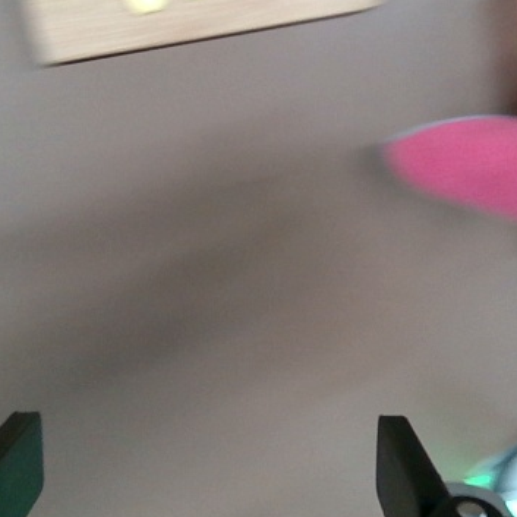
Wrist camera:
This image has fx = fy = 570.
Q: Based on the wrist camera image, which vertical direction must the end effector shift to point directly at the cutting board at 78,18?
up

The gripper needs to line up with the cutting board at 78,18; what side-to-side move does that take?
4.9 inches to the left

From the tips of the fingers, how far forward along the approach axis is the cutting board at 78,18?
11.9 inches

